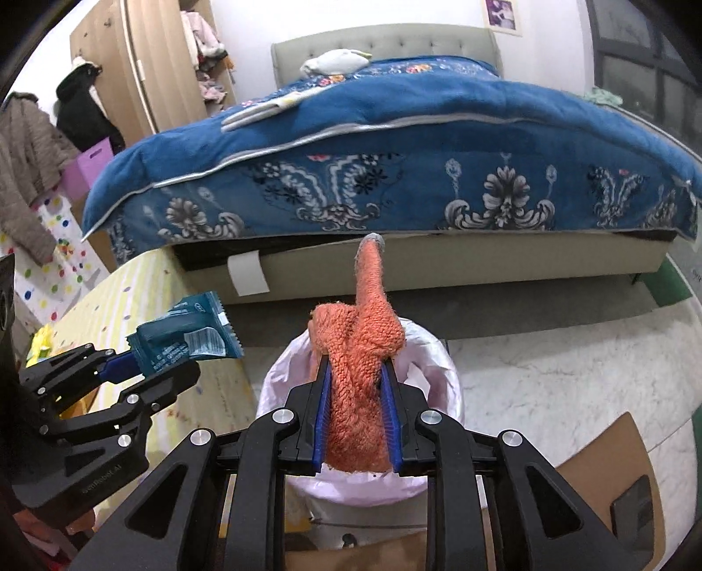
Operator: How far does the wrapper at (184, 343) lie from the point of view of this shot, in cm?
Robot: 13.7 cm.
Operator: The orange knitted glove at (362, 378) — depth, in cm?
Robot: 10.7 cm.
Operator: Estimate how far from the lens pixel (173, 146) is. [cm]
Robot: 34.8 cm.
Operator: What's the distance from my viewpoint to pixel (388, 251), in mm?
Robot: 538 mm.
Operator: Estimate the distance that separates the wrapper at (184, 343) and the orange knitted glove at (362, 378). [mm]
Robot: 108 mm.
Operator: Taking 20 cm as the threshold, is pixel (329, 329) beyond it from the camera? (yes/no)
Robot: No.
